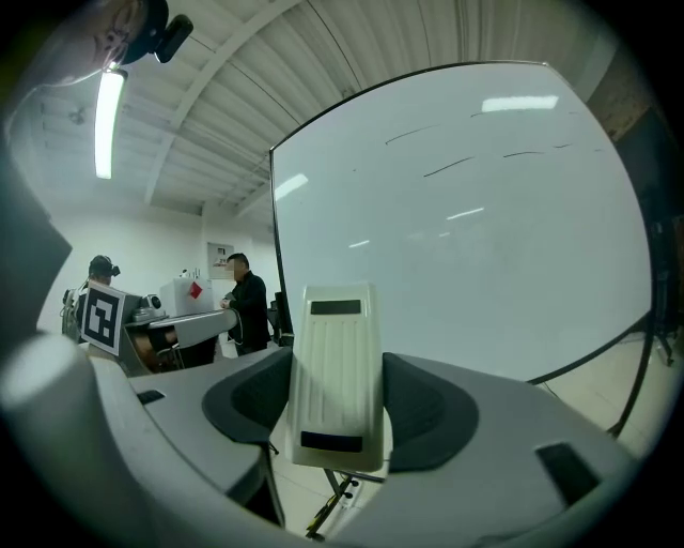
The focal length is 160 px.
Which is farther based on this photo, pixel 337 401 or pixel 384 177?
pixel 384 177

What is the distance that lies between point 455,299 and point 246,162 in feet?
7.717

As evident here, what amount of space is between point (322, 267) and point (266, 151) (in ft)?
6.459

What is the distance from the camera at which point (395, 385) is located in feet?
0.229

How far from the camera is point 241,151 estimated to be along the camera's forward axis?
4.542ft

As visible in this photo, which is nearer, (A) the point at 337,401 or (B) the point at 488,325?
(A) the point at 337,401

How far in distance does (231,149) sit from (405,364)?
2251mm

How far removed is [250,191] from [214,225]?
78.6 centimetres

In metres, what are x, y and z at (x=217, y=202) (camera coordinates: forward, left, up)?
(2.112, 2.024, 1.142)

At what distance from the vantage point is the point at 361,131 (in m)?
0.350

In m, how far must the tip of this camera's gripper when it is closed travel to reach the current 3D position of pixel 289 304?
0.391

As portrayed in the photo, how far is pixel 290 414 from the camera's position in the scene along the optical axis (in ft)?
0.228

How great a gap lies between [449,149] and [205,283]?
7.611ft

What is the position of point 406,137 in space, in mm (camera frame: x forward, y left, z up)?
(301, -152, 321)

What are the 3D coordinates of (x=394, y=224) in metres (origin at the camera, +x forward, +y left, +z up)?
(0.324, -0.111, 0.104)

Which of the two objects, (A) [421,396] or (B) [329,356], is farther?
(B) [329,356]

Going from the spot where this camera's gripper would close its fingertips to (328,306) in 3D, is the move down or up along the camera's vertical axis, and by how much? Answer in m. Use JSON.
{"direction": "up", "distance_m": 0.032}

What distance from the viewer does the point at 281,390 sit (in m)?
0.074

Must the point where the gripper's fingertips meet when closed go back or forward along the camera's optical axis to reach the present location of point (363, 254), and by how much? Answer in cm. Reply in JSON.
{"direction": "forward", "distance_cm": 25.1}

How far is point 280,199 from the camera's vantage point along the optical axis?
48.1 cm

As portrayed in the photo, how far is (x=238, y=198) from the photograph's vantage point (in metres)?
2.206

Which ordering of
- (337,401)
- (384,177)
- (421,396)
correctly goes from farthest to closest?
(384,177), (337,401), (421,396)

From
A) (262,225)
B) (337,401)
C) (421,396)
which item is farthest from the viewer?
(262,225)

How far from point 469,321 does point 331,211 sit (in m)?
0.395

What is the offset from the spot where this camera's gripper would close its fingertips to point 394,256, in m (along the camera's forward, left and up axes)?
(0.220, -0.116, 0.088)

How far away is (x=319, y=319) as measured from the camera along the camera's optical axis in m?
0.099

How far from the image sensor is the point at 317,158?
16.25 inches
